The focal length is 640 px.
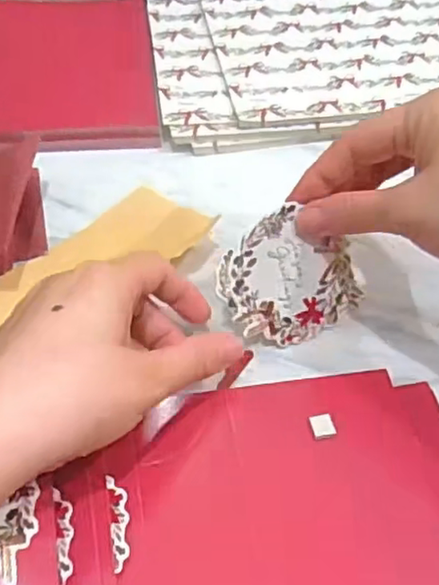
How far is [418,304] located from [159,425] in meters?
0.168

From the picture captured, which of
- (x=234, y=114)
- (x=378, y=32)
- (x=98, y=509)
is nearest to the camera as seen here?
(x=98, y=509)

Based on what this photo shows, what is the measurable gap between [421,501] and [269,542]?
0.073 meters

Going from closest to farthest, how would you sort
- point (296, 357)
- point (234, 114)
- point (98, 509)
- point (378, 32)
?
point (98, 509) → point (296, 357) → point (234, 114) → point (378, 32)

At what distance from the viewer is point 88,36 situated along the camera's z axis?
56.2 cm

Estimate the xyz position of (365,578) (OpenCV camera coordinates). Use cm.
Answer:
(6.1, 12.0, 26.9)

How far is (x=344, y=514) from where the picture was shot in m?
0.285

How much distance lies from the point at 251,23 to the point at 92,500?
0.391 m

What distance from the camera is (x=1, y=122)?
1.787 ft

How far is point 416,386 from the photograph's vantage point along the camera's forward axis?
0.331 metres

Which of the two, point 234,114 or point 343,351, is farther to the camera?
point 234,114

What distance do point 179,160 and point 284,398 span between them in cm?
19.1

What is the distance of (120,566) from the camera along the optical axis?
26.3 centimetres

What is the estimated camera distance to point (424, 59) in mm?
483

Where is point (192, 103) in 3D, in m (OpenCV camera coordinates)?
(-0.019, -0.133, 0.446)

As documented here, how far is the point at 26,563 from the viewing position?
245 mm

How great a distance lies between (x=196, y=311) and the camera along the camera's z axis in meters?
0.326

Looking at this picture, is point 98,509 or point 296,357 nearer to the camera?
point 98,509

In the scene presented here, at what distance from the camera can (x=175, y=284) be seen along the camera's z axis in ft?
1.041

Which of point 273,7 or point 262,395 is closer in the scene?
point 262,395

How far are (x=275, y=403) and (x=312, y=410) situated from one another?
0.059 ft

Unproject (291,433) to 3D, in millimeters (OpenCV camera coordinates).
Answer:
(35, 68, 307)

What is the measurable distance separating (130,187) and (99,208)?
27 mm
